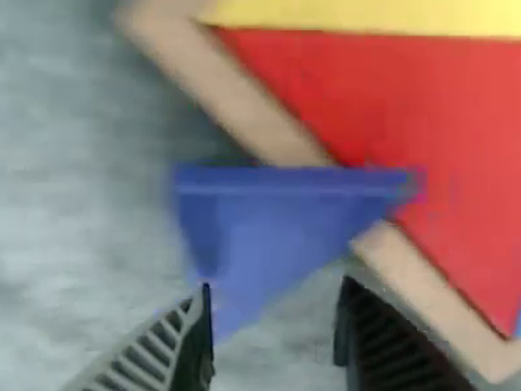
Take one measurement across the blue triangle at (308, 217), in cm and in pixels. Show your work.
Actual span ≈ 4.7 cm
Edges: (191, 256), (411, 184)
Span in pixels = sqrt((411 - 191)^2 + (256 - 184)^2) = 231 px
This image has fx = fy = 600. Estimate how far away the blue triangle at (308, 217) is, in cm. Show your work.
Depth = focal length * actual span / span in pixels = 600 * 4.7 / 231 = 12.2 cm
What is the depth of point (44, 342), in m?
0.145
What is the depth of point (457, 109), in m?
0.109
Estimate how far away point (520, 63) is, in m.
0.104
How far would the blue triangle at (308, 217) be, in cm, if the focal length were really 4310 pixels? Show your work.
Depth = focal length * actual span / span in pixels = 4310 * 4.7 / 231 = 87.7 cm
